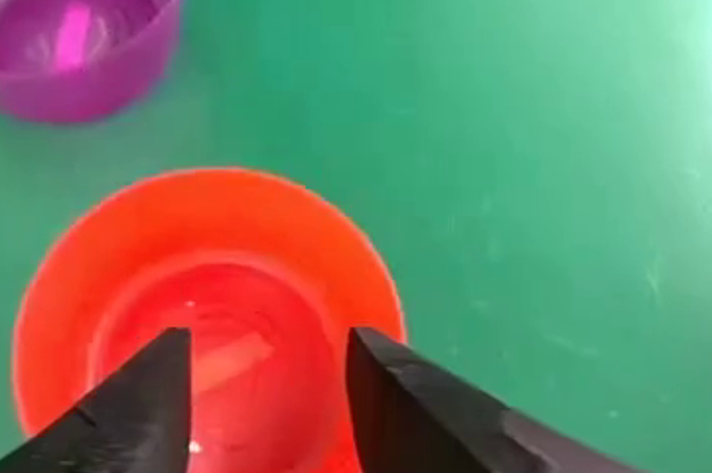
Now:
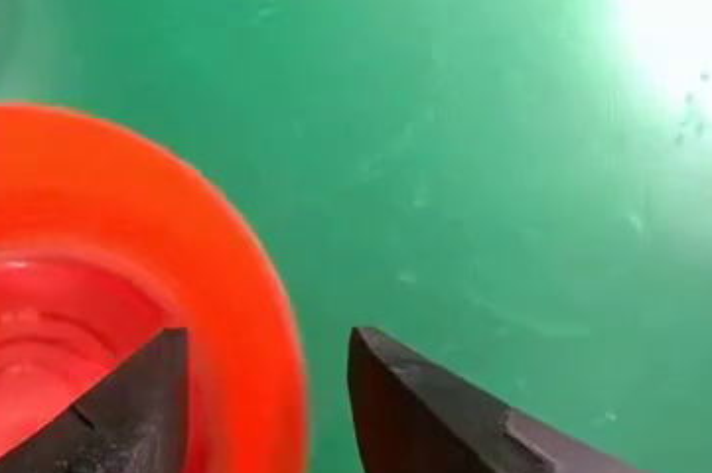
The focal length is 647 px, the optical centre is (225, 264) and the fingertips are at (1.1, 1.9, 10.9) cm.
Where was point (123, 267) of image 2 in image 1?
[287, 277]
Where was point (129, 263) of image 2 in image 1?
[292, 274]
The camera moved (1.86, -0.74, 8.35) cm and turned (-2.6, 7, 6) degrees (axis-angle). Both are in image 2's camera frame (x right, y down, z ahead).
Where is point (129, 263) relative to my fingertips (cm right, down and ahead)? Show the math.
Same point in image 1: (292, 274)
Lens distortion: small
Without the rotation = (292, 274) rotated by (2.6, -7, -6) degrees = (212, 242)
Shift in x = 212 - 129 = 83 px
Pixels from centre = 212 - 225 = -13 px
Depth = (focal length * move right - pixels from centre * move ahead) / shift = (647 * 1.86 - (-13) * 8.35) / 83 = (1203.42 - (-108.55)) / 83 = 1311.97 / 83 = 15.8 cm
Right of the camera = (x - centre x) * depth / focal length = (129 - 225) * 15.8 / 647 = -2.3 cm
Down from the camera = (y - centre y) * depth / focal length = (263 - 264) * 15.8 / 647 = 0.0 cm
From the fingertips = (right, down, depth) - fingertips = (-2.3, 0.0, 15.8) - (1.1, 1.9, 10.9) = (-3.4, -1.9, 4.9) cm
Is that point where the fingertips would close? no
